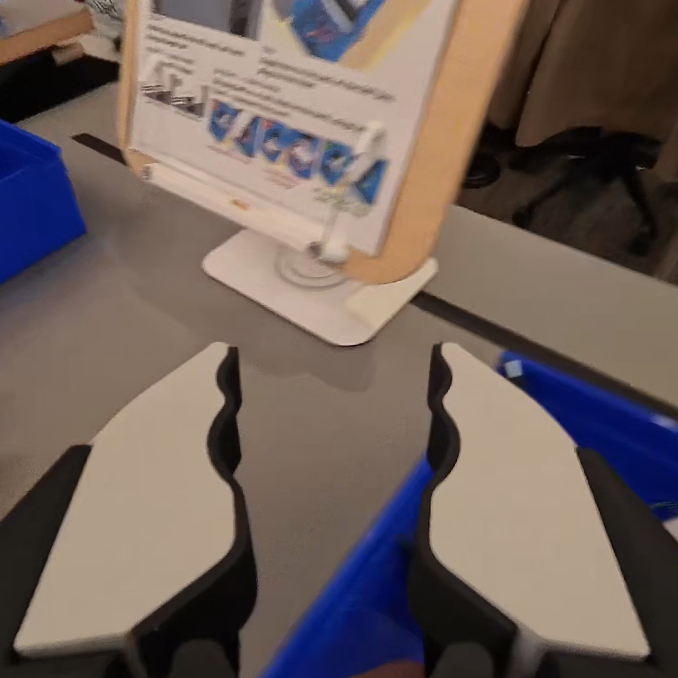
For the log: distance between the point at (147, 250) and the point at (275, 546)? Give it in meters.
Around 0.401 meters.
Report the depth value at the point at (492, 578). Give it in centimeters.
I'd say 6.6 centimeters.
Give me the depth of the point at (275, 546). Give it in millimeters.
I'd say 354 millimeters.
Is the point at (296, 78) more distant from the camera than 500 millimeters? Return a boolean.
False
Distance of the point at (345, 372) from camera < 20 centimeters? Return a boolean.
False
